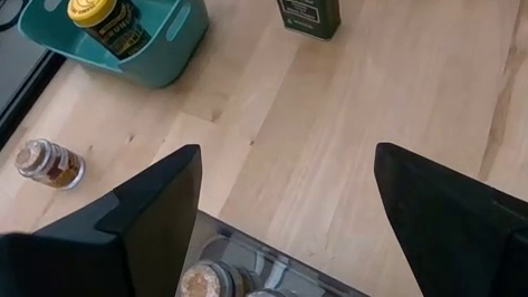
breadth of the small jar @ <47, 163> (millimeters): 39
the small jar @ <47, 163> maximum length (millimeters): 65
